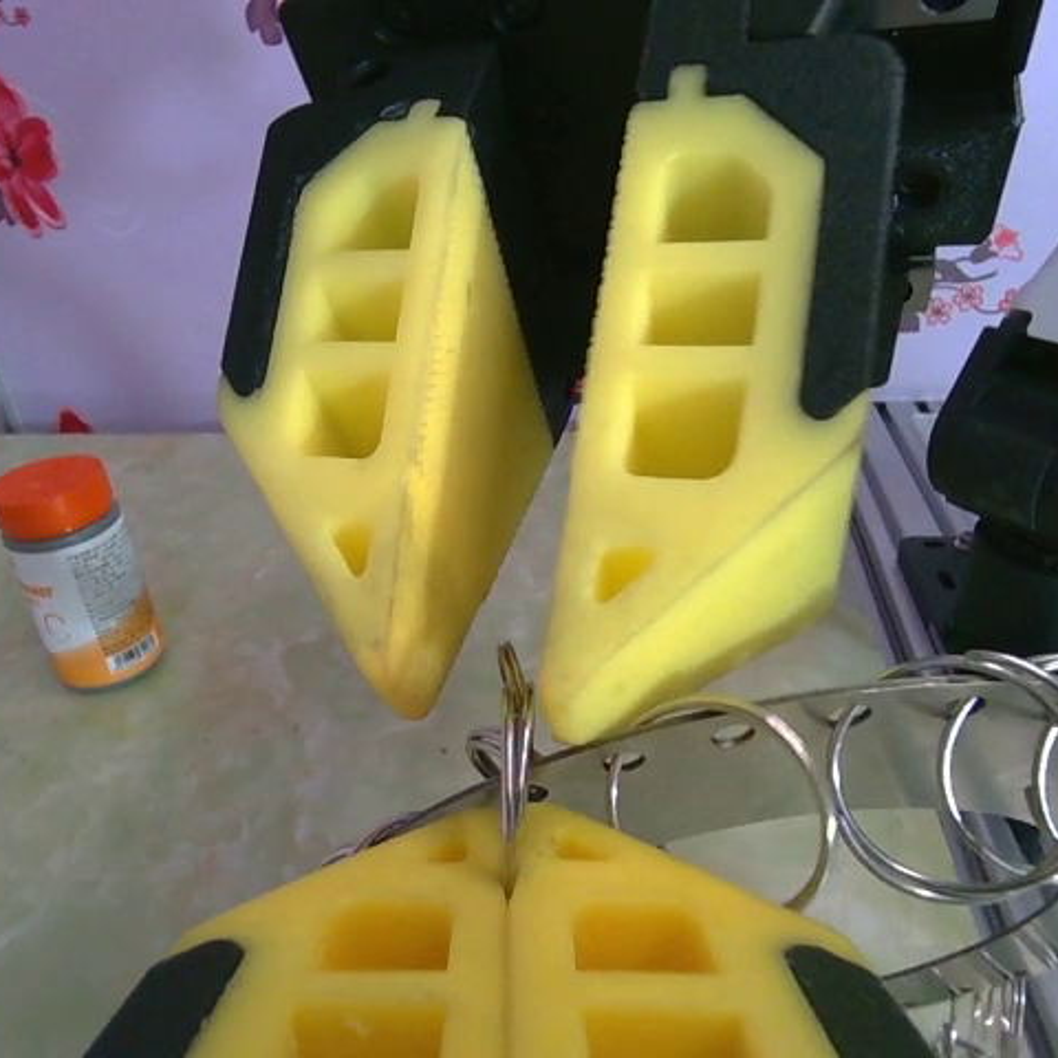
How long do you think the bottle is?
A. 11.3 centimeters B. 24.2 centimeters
A
